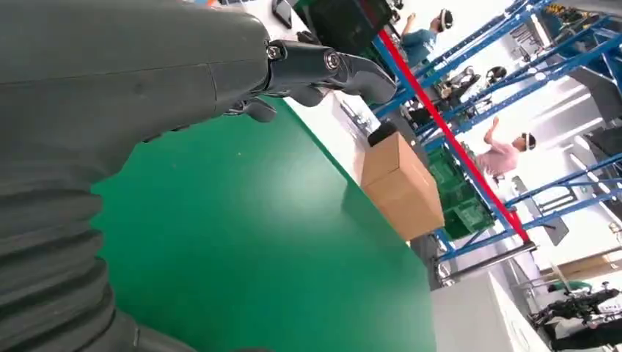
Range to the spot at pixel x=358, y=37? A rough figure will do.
~1.8 metres.
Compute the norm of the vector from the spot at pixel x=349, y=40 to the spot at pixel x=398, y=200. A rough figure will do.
~1.3 metres.
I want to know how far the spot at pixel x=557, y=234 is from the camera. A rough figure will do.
~2.6 metres.
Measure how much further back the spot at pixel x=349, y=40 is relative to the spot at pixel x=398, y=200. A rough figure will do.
~1.0 metres.
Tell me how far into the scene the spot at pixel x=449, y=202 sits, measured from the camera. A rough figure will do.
~2.6 metres.
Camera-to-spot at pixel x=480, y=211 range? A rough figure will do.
~2.5 metres.
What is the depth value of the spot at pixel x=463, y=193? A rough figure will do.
~2.5 metres.
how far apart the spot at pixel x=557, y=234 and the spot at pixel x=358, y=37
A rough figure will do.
~2.4 metres.
